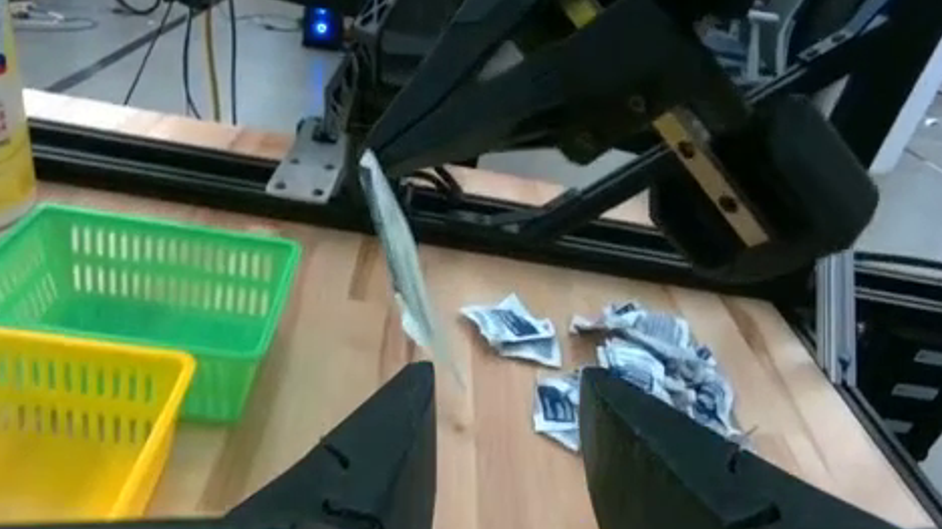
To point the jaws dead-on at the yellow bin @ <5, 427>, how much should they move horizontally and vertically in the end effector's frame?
left by 21.9 centimetres, down by 11.0 centimetres
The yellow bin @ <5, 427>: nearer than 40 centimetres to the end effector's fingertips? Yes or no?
yes
